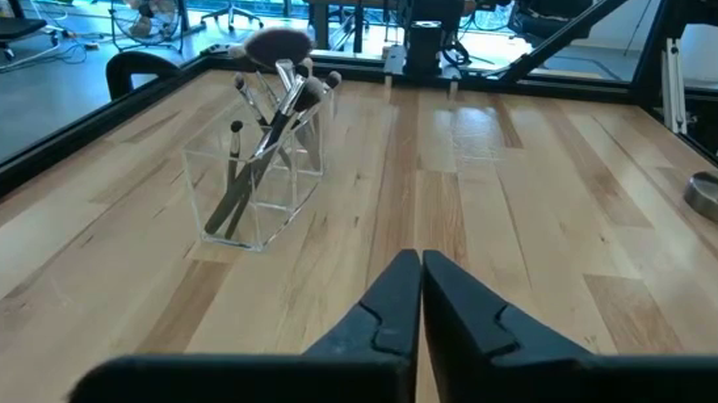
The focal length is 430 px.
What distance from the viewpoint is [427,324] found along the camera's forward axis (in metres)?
0.096

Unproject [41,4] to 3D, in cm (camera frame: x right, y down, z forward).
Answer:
(-303.1, -188.3, 419.0)

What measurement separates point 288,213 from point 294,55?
0.575ft

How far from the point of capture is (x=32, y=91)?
3003mm

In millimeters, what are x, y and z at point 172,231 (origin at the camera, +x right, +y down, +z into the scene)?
(-150, 24, 352)

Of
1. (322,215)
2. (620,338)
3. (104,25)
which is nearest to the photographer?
(620,338)

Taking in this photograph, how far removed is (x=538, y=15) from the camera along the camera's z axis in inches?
109.35

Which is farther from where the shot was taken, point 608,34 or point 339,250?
point 608,34

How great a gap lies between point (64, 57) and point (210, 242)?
167.22 inches

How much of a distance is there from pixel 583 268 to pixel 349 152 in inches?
10.47

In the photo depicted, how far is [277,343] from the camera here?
262 millimetres

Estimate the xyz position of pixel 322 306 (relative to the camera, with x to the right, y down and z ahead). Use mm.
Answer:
(-24, 70, 287)

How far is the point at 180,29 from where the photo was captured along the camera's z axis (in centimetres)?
391.7

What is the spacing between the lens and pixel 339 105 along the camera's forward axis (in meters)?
0.607

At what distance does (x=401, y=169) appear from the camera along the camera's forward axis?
0.451m

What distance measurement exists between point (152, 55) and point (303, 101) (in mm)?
421

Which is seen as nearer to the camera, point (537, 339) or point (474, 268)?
point (537, 339)

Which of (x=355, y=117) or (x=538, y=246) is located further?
(x=355, y=117)

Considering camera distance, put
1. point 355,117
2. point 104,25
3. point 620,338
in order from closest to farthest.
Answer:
point 620,338 < point 355,117 < point 104,25

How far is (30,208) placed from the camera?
1.226 feet

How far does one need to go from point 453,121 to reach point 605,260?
0.971 feet

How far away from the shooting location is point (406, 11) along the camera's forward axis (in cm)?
64.1

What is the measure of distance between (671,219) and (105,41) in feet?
14.865
